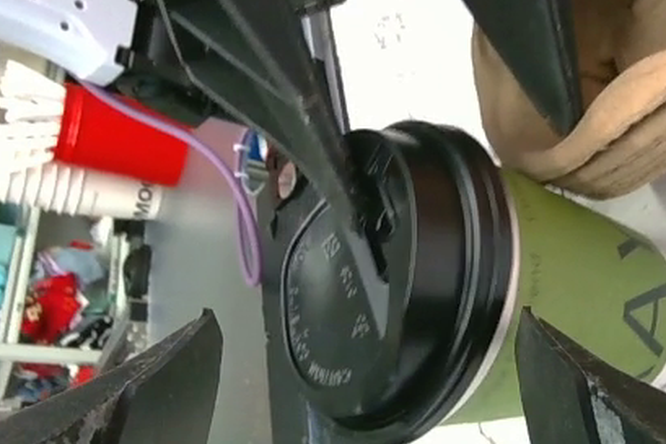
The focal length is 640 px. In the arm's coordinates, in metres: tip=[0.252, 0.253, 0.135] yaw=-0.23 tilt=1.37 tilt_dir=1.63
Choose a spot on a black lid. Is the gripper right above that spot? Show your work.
Black lid: at (386, 347)
Where the gripper would land: (388, 336)
Gap right in the picture ≈ -0.001 m
Gap up in the picture ≈ -0.002 m
Picture right, in the arm's axes = (cos(yaw), sin(yaw)) = (cos(-0.23), sin(-0.23)) = (0.974, -0.228)
Picture up, in the arm's axes = (-sin(yaw), cos(yaw)) = (0.228, 0.974)
Move = gap right × picture right + gap up × picture up = -0.001 × (0.974, -0.228) + (-0.002) × (0.228, 0.974) = (-0.001, -0.002) m
New position = tip + move = (0.252, 0.253) + (-0.001, -0.002) = (0.251, 0.251) m
Distance to move = √((-0.001)² + (-0.002)²) = 0.002 m
Lined up (within 0.02 m)? 0.002 < 0.02, so yes
